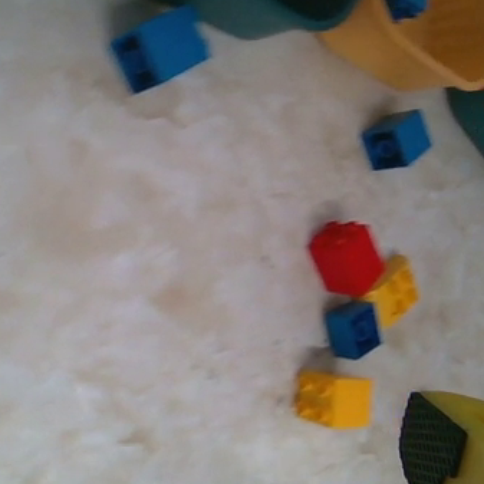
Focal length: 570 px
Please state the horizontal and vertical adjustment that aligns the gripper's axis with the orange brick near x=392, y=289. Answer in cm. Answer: In the gripper frame, pointing the fingers straight at the orange brick near x=392, y=289 calls for a shift of 15.8 cm right and 16.4 cm down.
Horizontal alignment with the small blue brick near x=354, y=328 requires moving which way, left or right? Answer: I'm going with right.
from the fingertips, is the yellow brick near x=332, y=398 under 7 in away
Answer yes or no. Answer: No.
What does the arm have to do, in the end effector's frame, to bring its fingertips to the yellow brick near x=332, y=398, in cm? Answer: The gripper should go 9.8 cm right, 19.4 cm down and 20.2 cm forward.
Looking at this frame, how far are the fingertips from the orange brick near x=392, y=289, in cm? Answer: 36.2 cm, roughly.
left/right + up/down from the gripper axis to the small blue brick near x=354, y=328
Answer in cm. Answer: Go 11.9 cm right and 17.0 cm down.
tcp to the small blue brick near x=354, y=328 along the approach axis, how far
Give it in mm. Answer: Approximately 244 mm.
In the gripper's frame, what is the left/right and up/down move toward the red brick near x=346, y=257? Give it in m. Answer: To center the red brick near x=346, y=257 on the tool axis, the gripper moves 0.110 m right and 0.119 m down.
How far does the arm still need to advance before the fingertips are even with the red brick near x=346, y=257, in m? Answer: Around 0.252 m forward.
